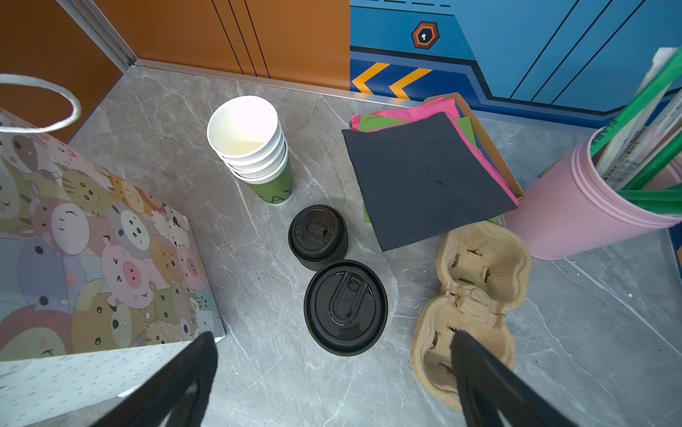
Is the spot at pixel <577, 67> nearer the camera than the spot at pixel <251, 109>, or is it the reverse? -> spot at pixel <251, 109>
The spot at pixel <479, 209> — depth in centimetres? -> 33.1
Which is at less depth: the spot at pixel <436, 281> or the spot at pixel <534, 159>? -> spot at pixel <436, 281>
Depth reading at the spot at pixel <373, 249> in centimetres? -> 38.4
